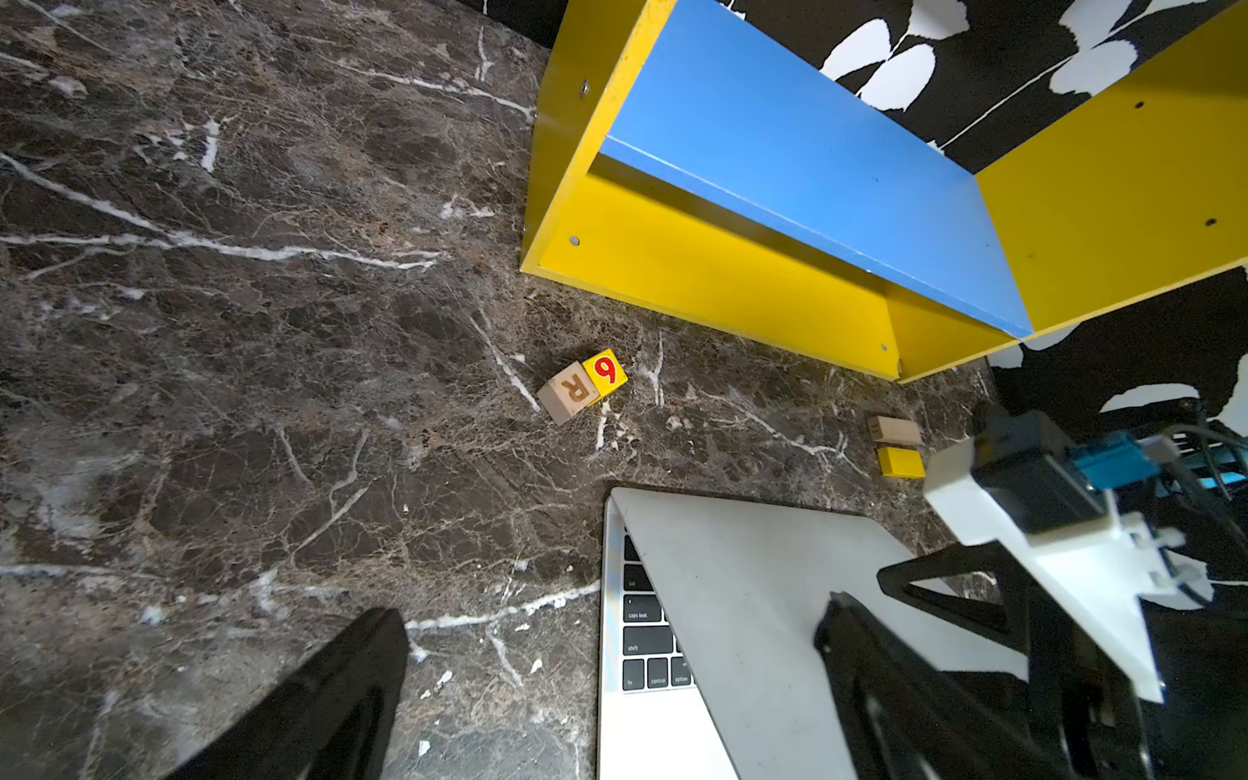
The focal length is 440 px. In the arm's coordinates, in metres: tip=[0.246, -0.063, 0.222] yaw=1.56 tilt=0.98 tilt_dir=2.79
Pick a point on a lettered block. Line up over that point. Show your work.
Lettered block: at (569, 391)
Where the gripper would land: (457, 604)
Error right in the picture ≈ 0.054 m
Error up in the picture ≈ 0.129 m
Picture right, in the arm's axes = (cos(yaw), sin(yaw)) = (cos(1.56), sin(1.56)) = (0.011, 1.000)
Picture up, in the arm's axes = (-sin(yaw), cos(yaw)) = (-1.000, 0.011)
Move = error right × picture right + error up × picture up = 0.054 × (0.011, 1.000) + 0.129 × (-1.000, 0.011) = (-0.128, 0.055) m
Goal = tip + move = (0.246, -0.063) + (-0.128, 0.055) = (0.118, -0.008) m
Distance to move = √((-0.128)² + 0.055²) = 0.139 m
Lined up already (within 0.02 m)? 0.139 ≥ 0.02, so no
